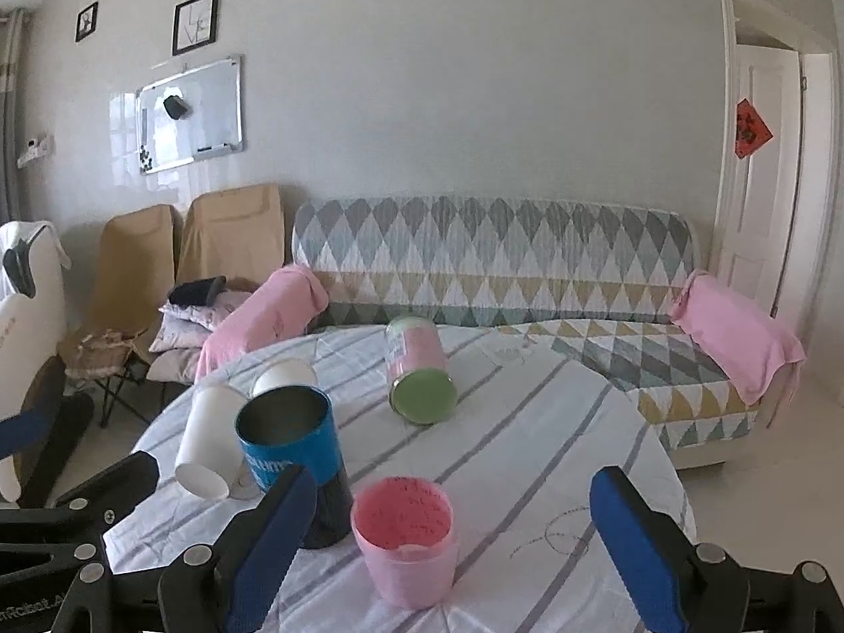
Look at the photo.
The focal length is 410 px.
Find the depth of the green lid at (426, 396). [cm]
38.7 centimetres.

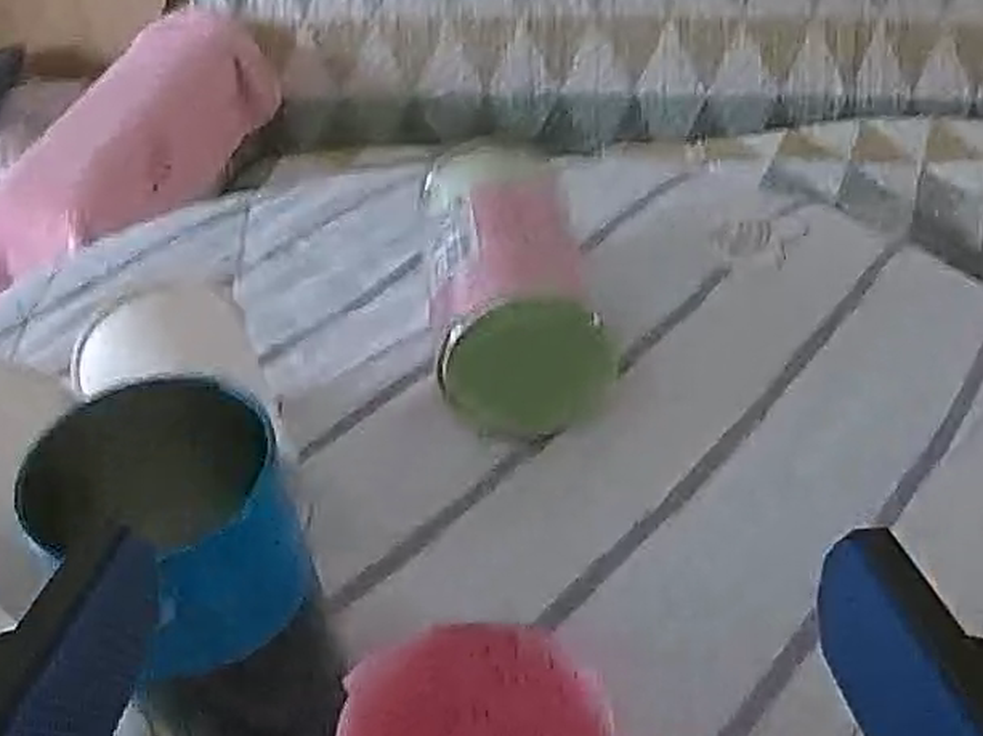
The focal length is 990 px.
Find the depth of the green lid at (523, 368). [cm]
35.2 centimetres.

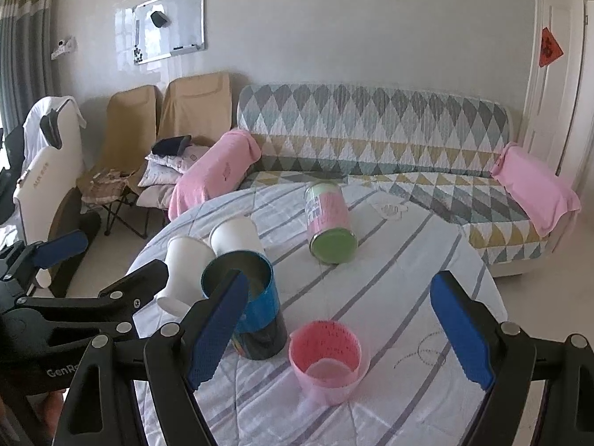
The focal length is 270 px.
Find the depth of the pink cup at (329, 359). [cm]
24.5 centimetres.

